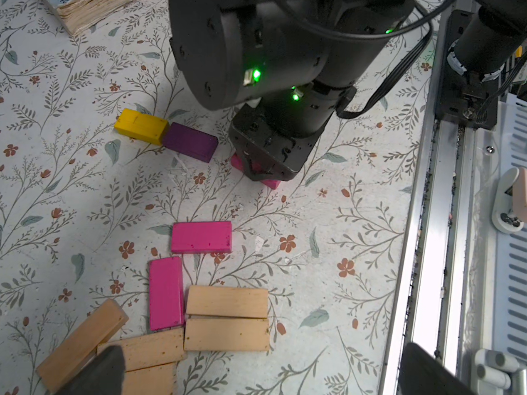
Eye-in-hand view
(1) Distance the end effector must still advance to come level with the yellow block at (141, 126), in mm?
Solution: Roughly 273 millimetres
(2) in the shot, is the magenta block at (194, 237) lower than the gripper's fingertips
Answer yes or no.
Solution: No
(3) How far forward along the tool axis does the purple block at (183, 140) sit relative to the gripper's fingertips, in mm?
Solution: Roughly 259 millimetres
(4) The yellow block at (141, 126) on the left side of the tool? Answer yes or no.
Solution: Yes
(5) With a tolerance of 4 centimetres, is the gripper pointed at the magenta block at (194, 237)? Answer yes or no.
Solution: No
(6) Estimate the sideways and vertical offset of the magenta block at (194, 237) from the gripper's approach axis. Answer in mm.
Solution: Left: 65 millimetres, down: 72 millimetres
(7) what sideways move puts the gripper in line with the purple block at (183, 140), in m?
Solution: Left: 0.089 metres
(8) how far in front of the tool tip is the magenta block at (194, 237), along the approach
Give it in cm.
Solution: Roughly 17.3 centimetres
